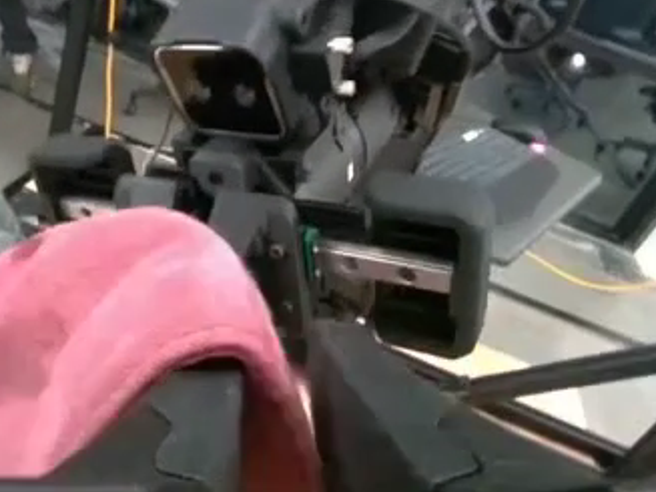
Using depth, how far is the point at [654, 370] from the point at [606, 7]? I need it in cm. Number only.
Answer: 317.1
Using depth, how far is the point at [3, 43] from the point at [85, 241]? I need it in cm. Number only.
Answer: 303.5
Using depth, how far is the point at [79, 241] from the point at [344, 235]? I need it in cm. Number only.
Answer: 13.4
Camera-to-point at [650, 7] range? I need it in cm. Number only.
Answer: 330.8
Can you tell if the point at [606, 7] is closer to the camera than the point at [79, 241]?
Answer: no
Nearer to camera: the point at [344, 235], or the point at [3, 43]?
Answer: point at [344, 235]
